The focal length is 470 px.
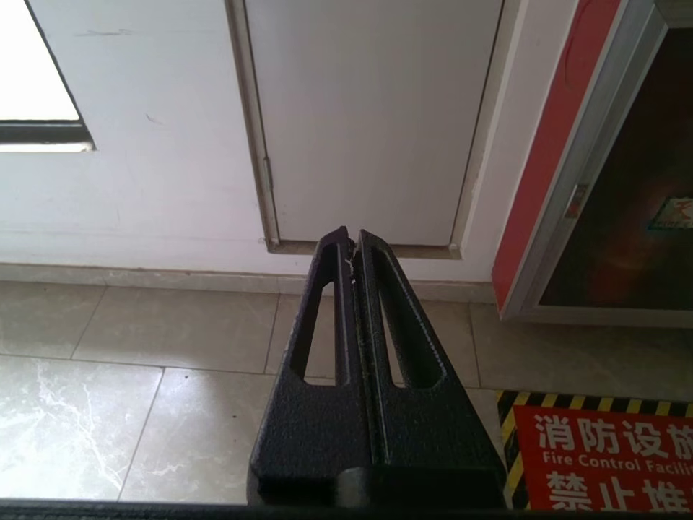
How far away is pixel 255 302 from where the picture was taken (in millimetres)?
1493

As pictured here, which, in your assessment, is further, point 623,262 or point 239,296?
point 239,296

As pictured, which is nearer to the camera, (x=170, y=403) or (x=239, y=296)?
(x=170, y=403)

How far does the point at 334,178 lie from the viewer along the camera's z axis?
1.23 m

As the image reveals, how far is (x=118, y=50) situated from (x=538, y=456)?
4.428ft

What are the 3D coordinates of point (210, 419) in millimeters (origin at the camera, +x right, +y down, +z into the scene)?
(-369, 428, 1237)

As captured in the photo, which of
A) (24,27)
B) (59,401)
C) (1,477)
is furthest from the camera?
(59,401)

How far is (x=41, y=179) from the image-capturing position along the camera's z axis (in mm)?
1230

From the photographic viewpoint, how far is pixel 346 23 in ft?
3.11

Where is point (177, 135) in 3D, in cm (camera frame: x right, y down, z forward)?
(-41.1, -30.4, 111.3)

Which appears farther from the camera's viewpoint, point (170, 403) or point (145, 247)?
point (145, 247)

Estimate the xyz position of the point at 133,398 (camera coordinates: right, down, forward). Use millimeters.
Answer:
(-601, 388, 1276)

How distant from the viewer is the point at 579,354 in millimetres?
1375

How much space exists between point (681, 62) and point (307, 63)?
2.165 feet

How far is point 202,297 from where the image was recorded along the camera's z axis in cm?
150.5

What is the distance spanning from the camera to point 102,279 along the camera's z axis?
1515 mm

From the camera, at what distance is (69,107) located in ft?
3.79

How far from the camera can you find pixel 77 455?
1173 mm

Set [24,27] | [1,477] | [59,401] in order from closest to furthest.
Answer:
[24,27] → [1,477] → [59,401]

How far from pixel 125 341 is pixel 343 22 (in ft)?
3.57

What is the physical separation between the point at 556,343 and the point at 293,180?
880 millimetres

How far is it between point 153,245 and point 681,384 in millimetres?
1532

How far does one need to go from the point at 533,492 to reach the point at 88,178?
137.2 centimetres
